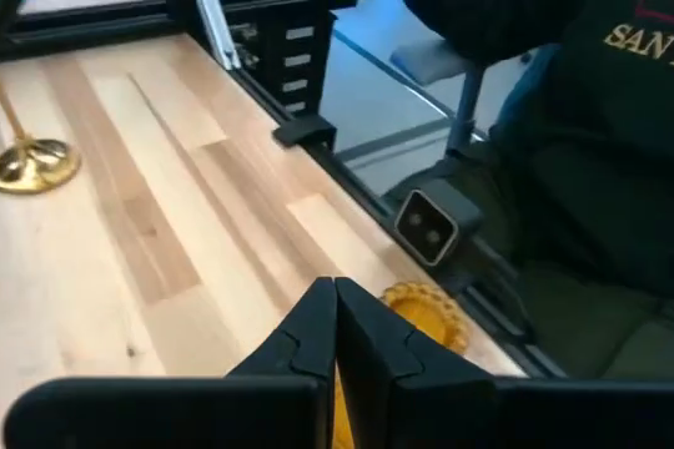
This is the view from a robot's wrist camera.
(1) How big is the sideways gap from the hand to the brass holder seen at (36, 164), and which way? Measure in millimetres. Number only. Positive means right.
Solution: -229
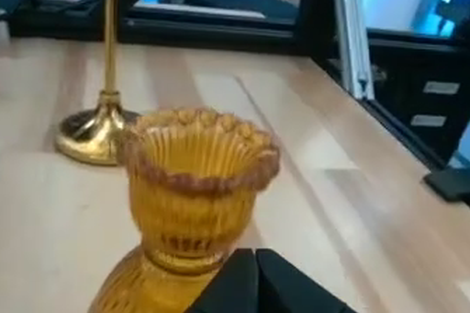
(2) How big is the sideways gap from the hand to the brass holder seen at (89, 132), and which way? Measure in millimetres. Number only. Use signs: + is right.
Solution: -89
